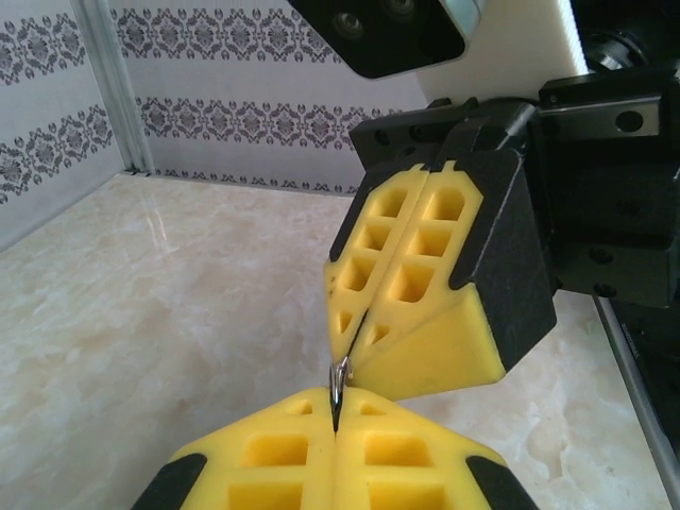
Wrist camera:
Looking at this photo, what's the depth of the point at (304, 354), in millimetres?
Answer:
385 millimetres.
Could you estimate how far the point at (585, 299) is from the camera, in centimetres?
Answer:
43.6 centimetres.
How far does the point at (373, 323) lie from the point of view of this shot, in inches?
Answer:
4.2 inches.
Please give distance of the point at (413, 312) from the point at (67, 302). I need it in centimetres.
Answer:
46.5 centimetres.
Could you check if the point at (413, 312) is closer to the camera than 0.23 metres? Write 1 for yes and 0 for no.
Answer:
1
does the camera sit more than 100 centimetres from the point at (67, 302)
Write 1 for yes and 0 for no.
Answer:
0
